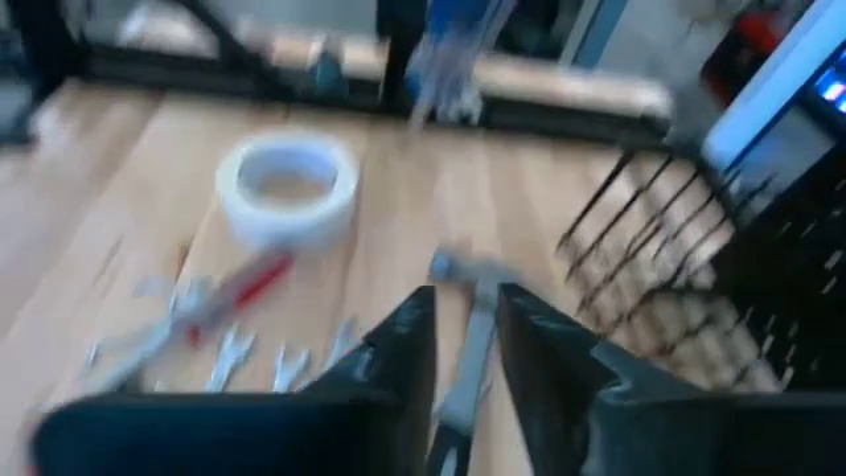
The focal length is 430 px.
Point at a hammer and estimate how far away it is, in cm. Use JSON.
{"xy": [483, 273], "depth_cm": 34.7}
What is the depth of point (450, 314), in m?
0.343
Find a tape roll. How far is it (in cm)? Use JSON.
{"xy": [278, 156], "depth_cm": 39.0}
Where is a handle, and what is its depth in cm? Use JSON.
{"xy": [454, 456], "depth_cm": 25.3}
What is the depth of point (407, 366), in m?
0.066
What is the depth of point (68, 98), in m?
0.434
